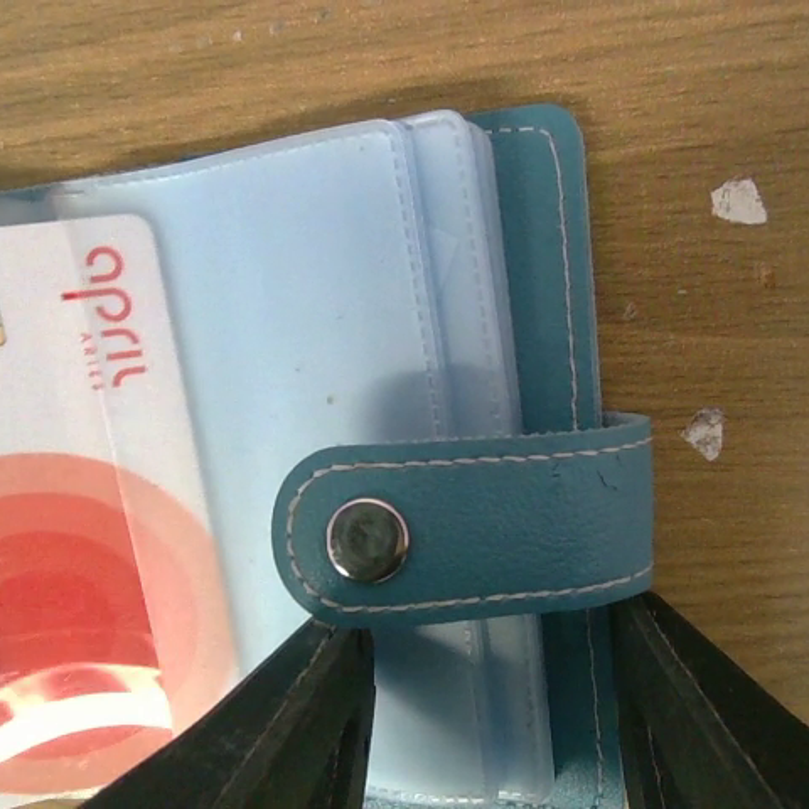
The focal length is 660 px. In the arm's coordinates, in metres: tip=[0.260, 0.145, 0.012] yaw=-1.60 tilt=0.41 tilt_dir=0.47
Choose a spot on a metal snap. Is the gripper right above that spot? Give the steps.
Metal snap: pixel (366, 530)
Where the gripper would land: (494, 633)
Gap right in the picture ≈ -0.009 m
Gap up in the picture ≈ 0.022 m
Picture right, in the arm's axes = (cos(yaw), sin(yaw)) = (cos(-1.60), sin(-1.60)) = (-0.029, -1.000)
Picture up, in the arm's axes = (-sin(yaw), cos(yaw)) = (1.000, -0.029)
Move = gap right × picture right + gap up × picture up = -0.009 × (-0.029, -1.000) + 0.022 × (1.000, -0.029) = (0.022, 0.008) m
Goal = tip + move = (0.260, 0.145) + (0.022, 0.008) = (0.282, 0.153) m
Length of the move = √(0.022² + 0.008²) = 0.023 m
Lined up (within 0.02 m)? 0.023 ≥ 0.02, so no
